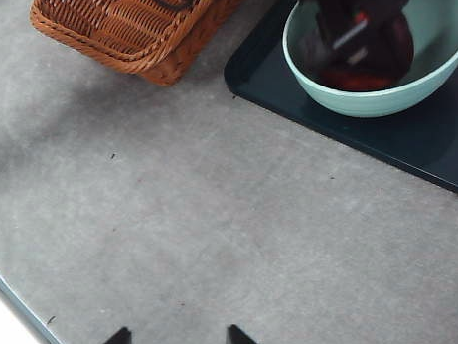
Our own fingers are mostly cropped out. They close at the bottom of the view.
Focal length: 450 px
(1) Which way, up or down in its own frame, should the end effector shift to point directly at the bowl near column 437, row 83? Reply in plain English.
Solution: In the gripper frame, pointing straight at the bowl near column 437, row 83 requires the gripper to move up.
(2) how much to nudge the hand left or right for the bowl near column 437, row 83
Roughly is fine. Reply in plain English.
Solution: Taken left-right from the claw, the bowl near column 437, row 83 is located 16 cm right.
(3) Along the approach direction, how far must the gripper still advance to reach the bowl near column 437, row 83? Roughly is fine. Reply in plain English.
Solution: The along-axis distance from the fingertips to the bowl near column 437, row 83 works out to 19 cm.
